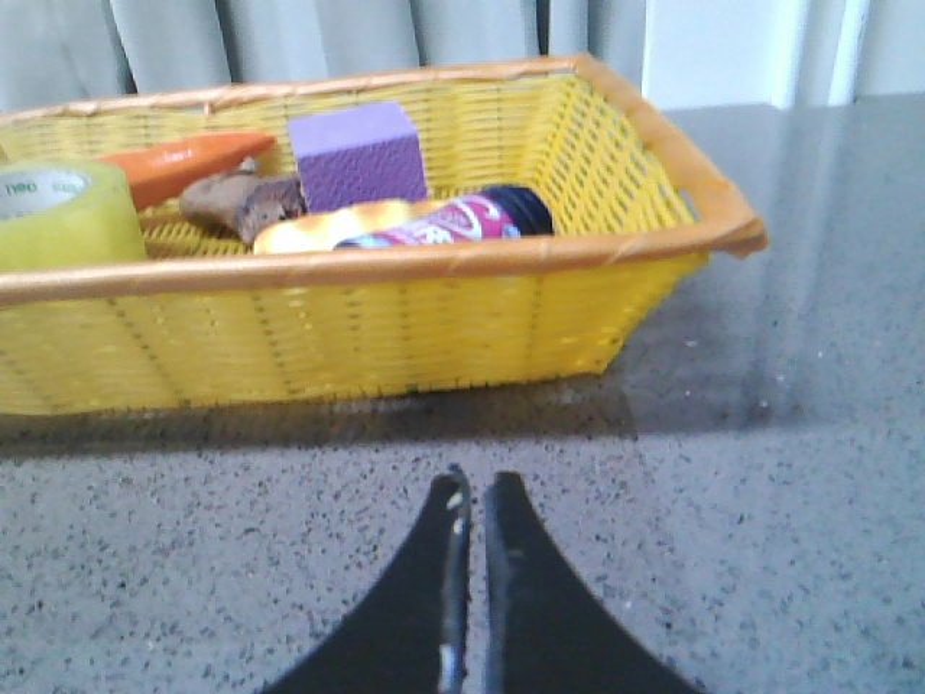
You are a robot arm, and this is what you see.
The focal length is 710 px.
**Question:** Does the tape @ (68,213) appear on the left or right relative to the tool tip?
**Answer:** left

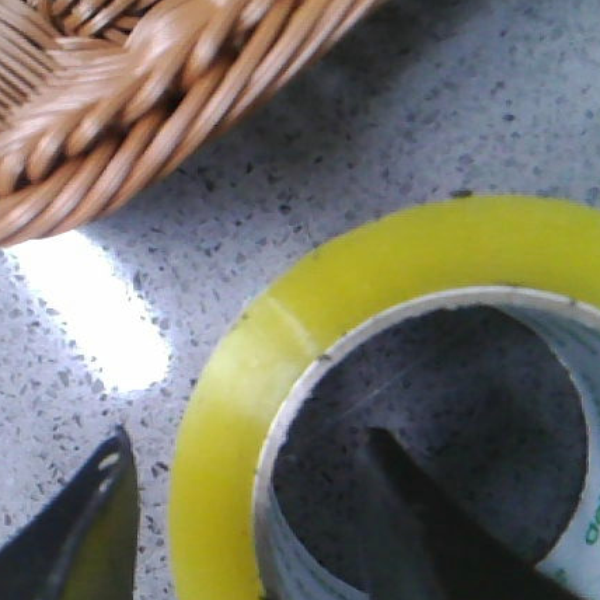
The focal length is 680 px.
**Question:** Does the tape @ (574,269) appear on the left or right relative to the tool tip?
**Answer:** right

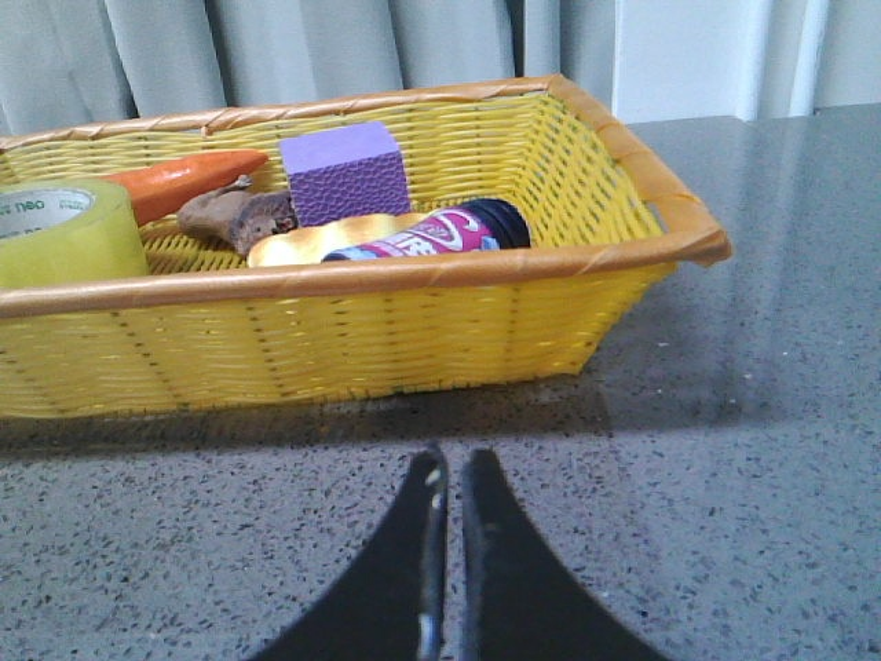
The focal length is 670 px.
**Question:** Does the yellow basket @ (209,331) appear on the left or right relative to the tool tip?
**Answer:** left

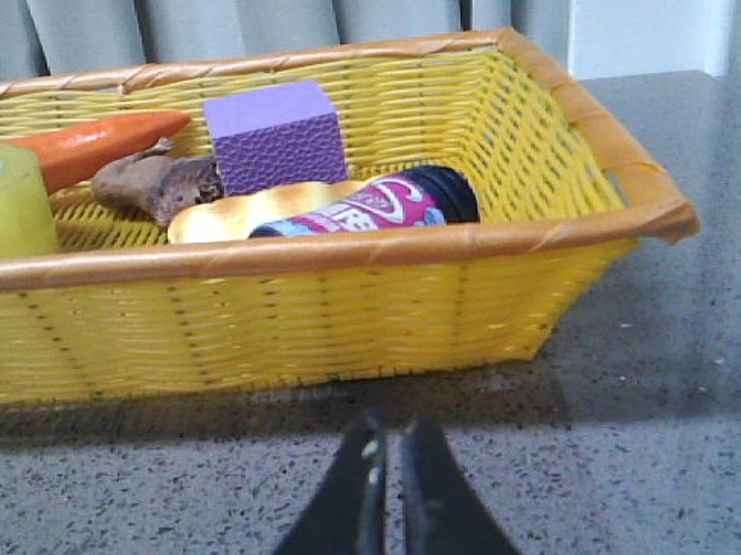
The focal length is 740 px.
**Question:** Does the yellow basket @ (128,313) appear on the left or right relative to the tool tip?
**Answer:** left

